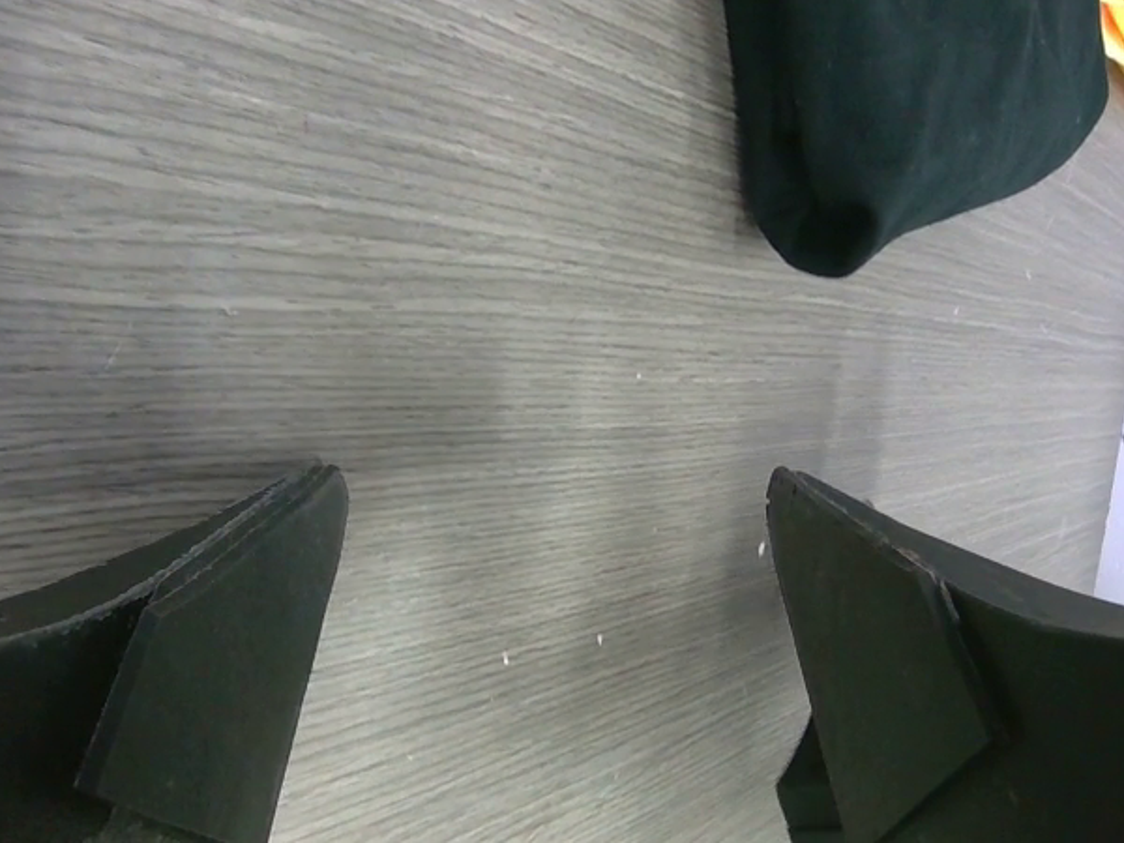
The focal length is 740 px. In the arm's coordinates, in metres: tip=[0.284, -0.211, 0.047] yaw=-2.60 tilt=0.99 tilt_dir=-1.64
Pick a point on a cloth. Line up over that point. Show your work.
Cloth: at (916, 83)
Spot straight below the gripper: (461, 461)
Offset right in the picture ≈ 0.108 m
Offset up in the picture ≈ 0.096 m
Picture right, in the arm's axes = (cos(yaw), sin(yaw)) = (cos(-2.60), sin(-2.60)) = (-0.857, -0.516)
Picture up, in the arm's axes = (-sin(yaw), cos(yaw)) = (0.516, -0.857)
Move = offset right · picture right + offset up · picture up = 0.108 · (-0.857, -0.516) + 0.096 · (0.516, -0.857) = (-0.043, -0.138) m
New position = tip + move = (0.284, -0.211) + (-0.043, -0.138) = (0.241, -0.349) m
Distance to move = √((-0.043)² + (-0.138)²) = 0.145 m
Lined up before moving (within 0.02 m)? 0.145 ≥ 0.02, so no
